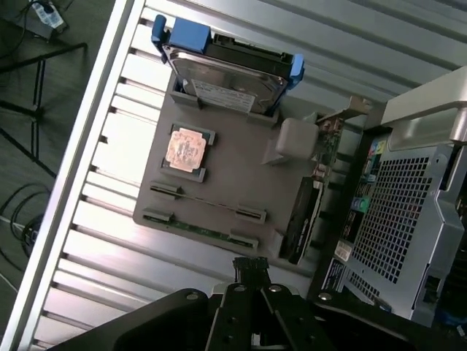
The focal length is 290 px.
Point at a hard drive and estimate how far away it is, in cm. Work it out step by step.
Location: (241, 77)
Edges: (158, 50), (288, 89)
Span in pixels = √((288 − 158)² + (89 − 50)²) = 136 px
Physical span ≈ 11.0 cm
Depth = focal length × physical span ÷ span in pixels = 290 × 11.0 ÷ 136 = 23.5 cm
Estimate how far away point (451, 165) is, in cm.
22.4
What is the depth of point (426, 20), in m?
0.375
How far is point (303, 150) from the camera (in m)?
0.227
